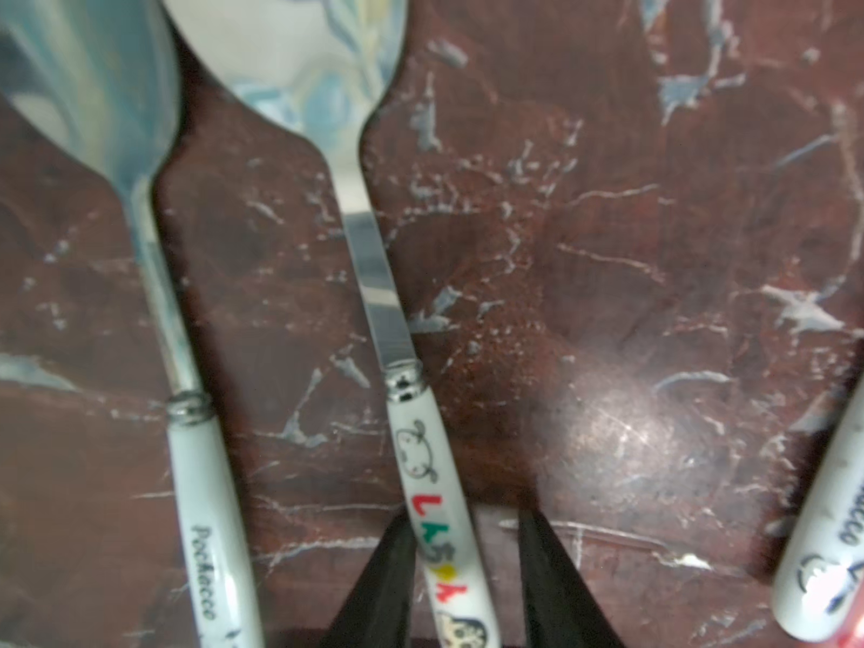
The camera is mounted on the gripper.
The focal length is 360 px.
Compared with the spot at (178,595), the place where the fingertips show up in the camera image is higher.
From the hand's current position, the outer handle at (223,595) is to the left.
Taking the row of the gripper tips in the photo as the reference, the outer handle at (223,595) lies below it.
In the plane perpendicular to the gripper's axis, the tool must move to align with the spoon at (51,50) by 6.1 centimetres to the left and 9.7 centimetres up.
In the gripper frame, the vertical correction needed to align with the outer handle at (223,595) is 0.8 centimetres down.
